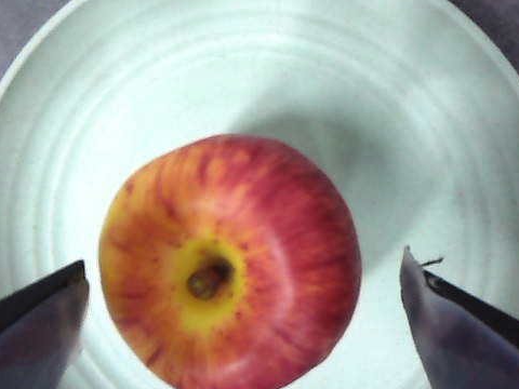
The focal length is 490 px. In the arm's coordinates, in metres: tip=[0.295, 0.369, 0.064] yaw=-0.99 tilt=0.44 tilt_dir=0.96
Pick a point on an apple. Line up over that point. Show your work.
Apple: pixel (229, 268)
Where the gripper would land: (248, 274)
Error right in the image: about -0.003 m
Error up in the image: about 0.003 m
Image right, in the arm's axes = (cos(yaw), sin(yaw)) = (cos(-0.99), sin(-0.99)) = (0.549, -0.836)
Image up, in the arm's axes = (-sin(yaw), cos(yaw)) = (0.836, 0.549)
Move = error right * image right + error up * image up = -0.003 * (0.549, -0.836) + 0.003 * (0.836, 0.549) = (0.001, 0.004) m
Target = tip + move = (0.295, 0.369) + (0.001, 0.004) = (0.296, 0.373) m
Distance to move = sqrt(0.001^2 + 0.004^2) = 0.004 m
Lined up before moving (within 0.02 m)? 0.004 < 0.02, so yes
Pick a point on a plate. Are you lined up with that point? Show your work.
Plate: pixel (412, 94)
Where the gripper would land: (248, 274)
Error right in the image: about 0.051 m
Error up in the image: about 0.059 m
Image right, in the arm's axes = (cos(yaw), sin(yaw)) = (cos(-0.99), sin(-0.99)) = (0.549, -0.836)
Image up, in the arm's axes = (-sin(yaw), cos(yaw)) = (0.836, 0.549)
Move = error right * image right + error up * image up = 0.051 * (0.549, -0.836) + 0.059 * (0.836, 0.549) = (0.077, -0.010) m
Target = tip + move = (0.295, 0.369) + (0.077, -0.010) = (0.372, 0.359) m
Distance to move = sqrt(0.077^2 + (-0.010)^2) = 0.078 m
Lined up (within 0.02 m)? 0.078 >= 0.02, so no
